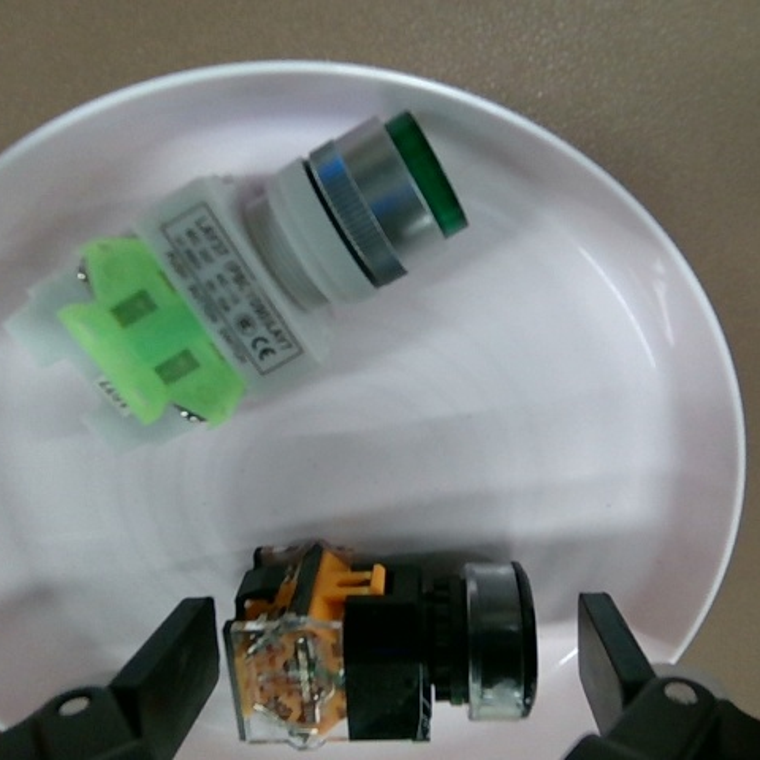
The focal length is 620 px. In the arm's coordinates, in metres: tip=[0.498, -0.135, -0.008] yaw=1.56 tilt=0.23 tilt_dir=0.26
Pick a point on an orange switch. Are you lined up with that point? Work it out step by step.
Orange switch: pixel (379, 646)
Spot straight below the gripper: (397, 605)
Error right in the image ≈ -0.003 m
Error up in the image ≈ 0.013 m, after correcting for the viewing angle (in raw pixels, the point is below the landing spot)
Image right, in the arm's axes = (cos(yaw), sin(yaw)) = (cos(1.56), sin(1.56)) = (0.011, 1.000)
Image up, in the arm's axes = (-sin(yaw), cos(yaw)) = (-1.000, 0.011)
Move = error right × image right + error up × image up = -0.003 × (0.011, 1.000) + 0.013 × (-1.000, 0.011) = (-0.013, -0.003) m
New position = tip + move = (0.498, -0.135) + (-0.013, -0.003) = (0.485, -0.138) m
Distance to move = √((-0.013)² + (-0.003)²) = 0.013 m
Lined up (within 0.02 m)? 0.013 < 0.02, so yes
